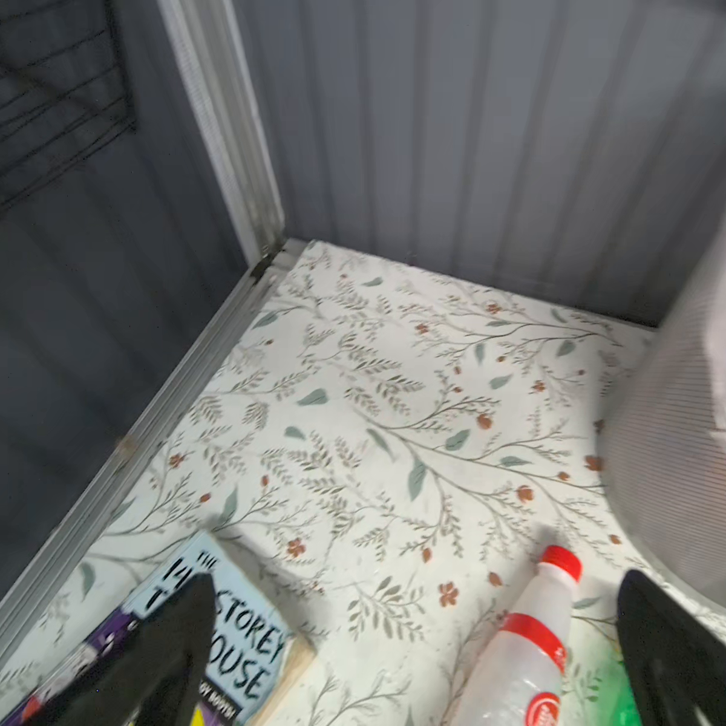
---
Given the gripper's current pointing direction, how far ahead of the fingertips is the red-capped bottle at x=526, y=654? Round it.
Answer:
Approx. 9 cm
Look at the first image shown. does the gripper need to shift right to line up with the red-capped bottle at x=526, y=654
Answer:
Yes
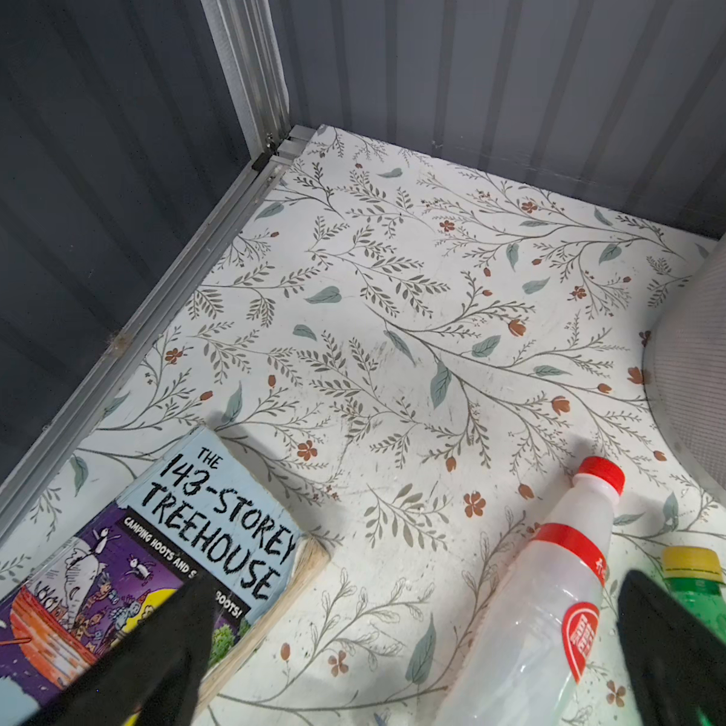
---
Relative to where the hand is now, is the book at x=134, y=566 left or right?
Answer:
Left
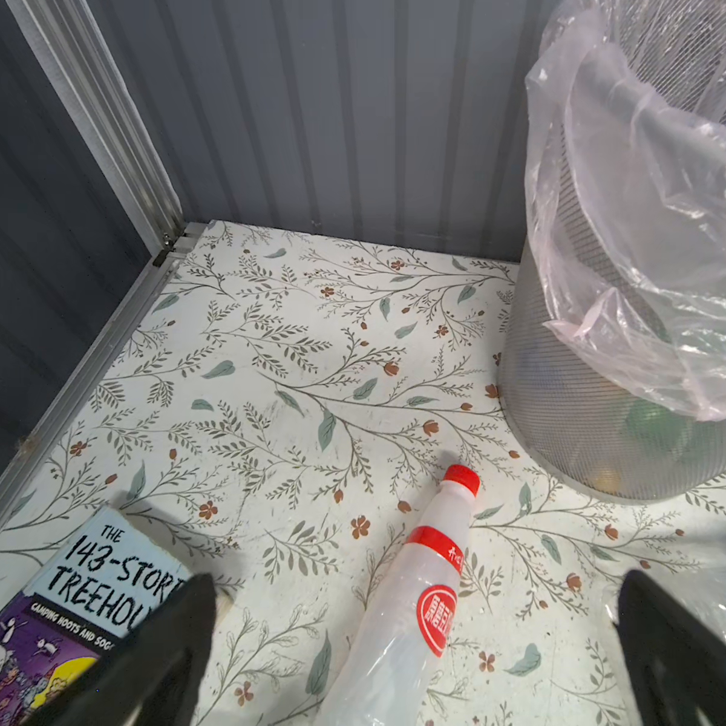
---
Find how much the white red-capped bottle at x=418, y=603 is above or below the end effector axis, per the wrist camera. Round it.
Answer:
Down 16 cm
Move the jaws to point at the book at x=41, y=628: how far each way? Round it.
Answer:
Left 25 cm, down 18 cm
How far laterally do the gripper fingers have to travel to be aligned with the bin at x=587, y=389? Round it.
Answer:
Right 11 cm
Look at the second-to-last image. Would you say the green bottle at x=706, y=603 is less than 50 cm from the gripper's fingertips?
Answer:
Yes
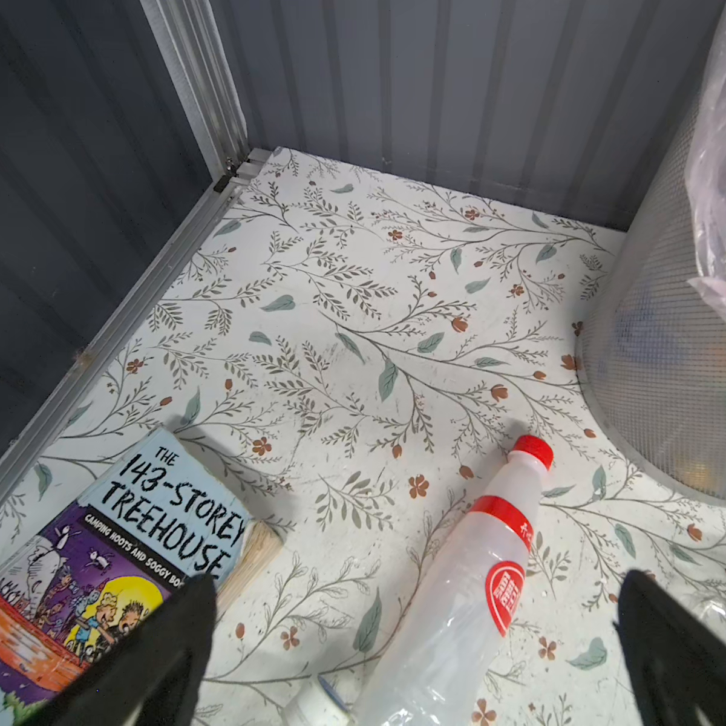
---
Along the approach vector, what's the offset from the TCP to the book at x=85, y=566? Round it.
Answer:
Approx. 12 cm
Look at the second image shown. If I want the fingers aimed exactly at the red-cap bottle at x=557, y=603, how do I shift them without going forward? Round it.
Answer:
Right 8 cm, down 12 cm
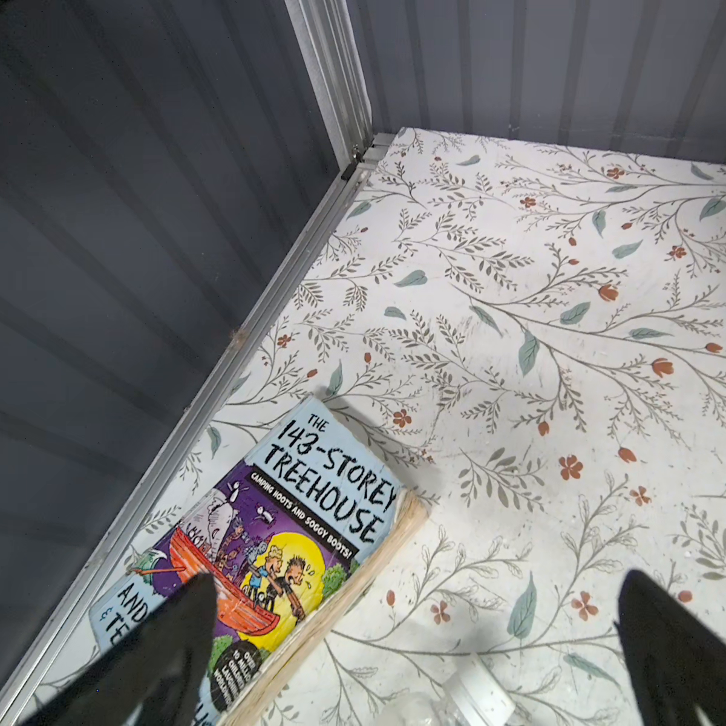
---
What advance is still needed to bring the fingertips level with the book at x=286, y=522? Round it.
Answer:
Approx. 14 cm
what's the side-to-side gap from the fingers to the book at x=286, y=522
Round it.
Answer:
Left 8 cm
